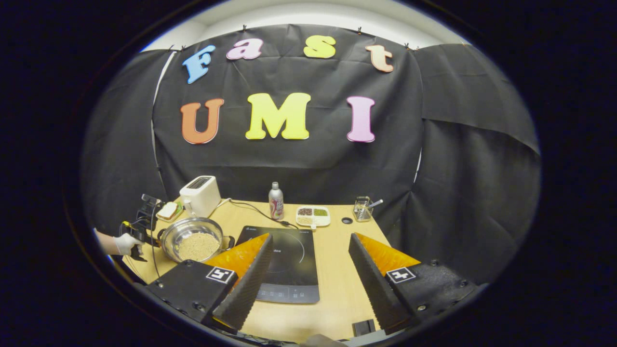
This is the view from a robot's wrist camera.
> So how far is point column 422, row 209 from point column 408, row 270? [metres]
0.958
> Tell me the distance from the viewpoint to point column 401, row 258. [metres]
0.083
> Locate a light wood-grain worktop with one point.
column 337, row 293
